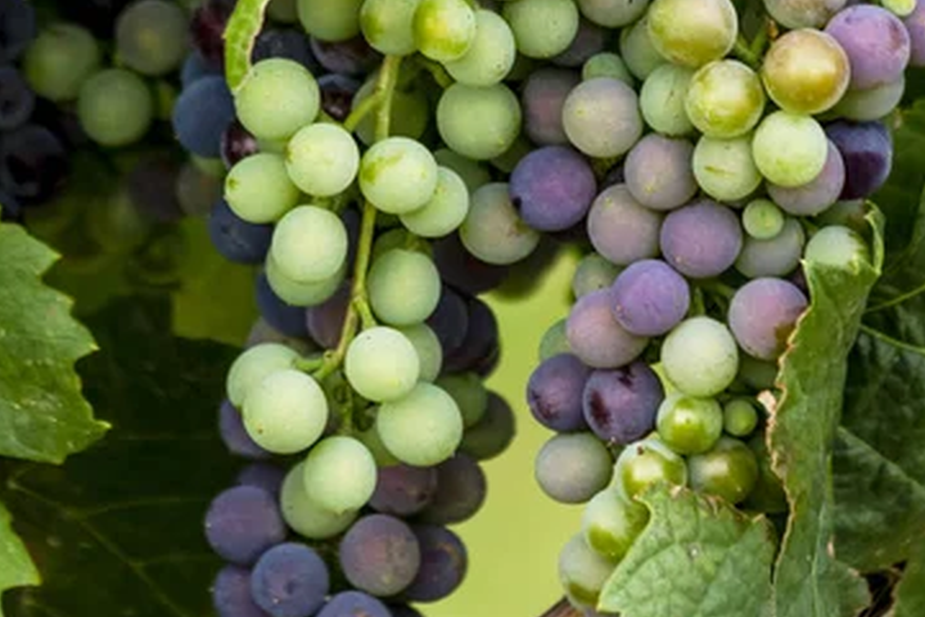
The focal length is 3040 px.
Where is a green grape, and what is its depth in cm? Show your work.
Pixel: (692, 24)
Opposite edges: (648, 14), (736, 34)
Size in pixels = √((736 − 648)² + (34 − 14)²) = 90 px
Real size ≈ 1.4 cm
Distance = focal length × real size / size in pixels = 3040 × 1.4 / 90 = 47.3 cm
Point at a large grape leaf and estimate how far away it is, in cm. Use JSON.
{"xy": [761, 615], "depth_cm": 48.2}
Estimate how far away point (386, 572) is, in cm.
51.9
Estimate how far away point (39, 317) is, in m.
0.50
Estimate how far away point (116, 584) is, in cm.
60.3
